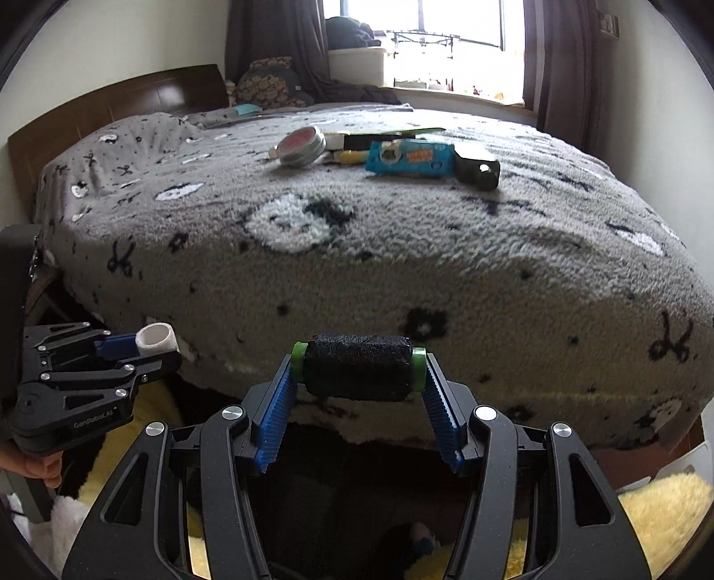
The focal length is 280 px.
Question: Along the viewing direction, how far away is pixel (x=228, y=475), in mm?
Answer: 49mm from the camera.

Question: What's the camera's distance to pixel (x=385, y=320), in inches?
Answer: 7.0in, roughly.

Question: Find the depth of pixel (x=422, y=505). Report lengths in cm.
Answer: Roughly 39.9cm from the viewpoint.

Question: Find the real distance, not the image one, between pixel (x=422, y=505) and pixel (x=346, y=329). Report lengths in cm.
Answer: Around 45.9cm, point to point.

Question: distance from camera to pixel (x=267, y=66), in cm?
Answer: Depth: 131.2cm.

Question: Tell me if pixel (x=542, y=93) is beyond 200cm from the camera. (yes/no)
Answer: no

